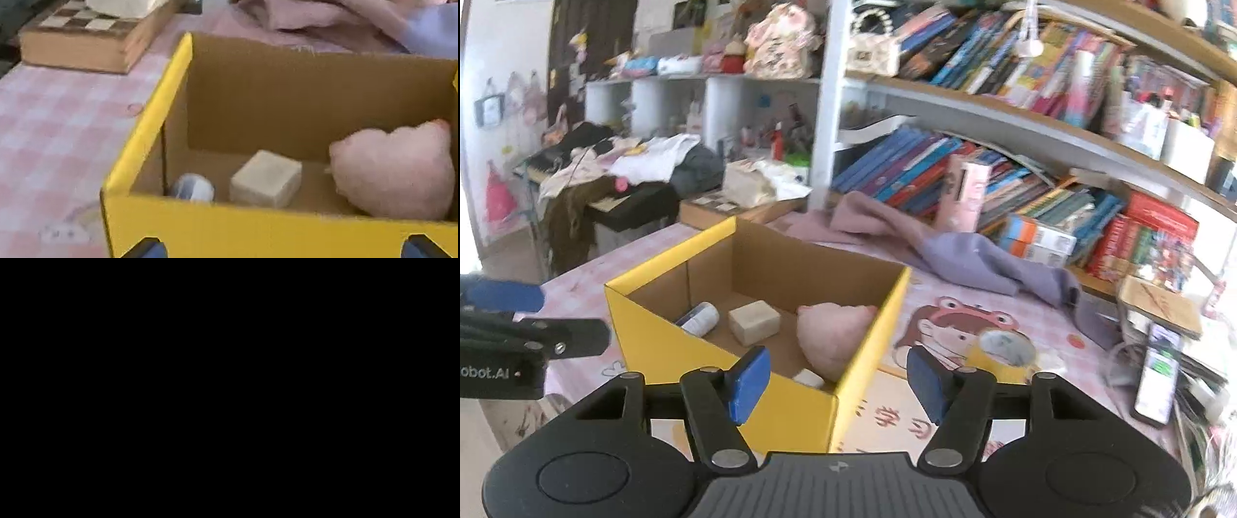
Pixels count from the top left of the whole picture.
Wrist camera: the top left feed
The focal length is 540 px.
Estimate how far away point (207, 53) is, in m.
0.440
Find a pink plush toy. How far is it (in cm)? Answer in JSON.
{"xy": [393, 171], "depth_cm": 39.6}
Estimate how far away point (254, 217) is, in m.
0.256
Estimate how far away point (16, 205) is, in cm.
40.0
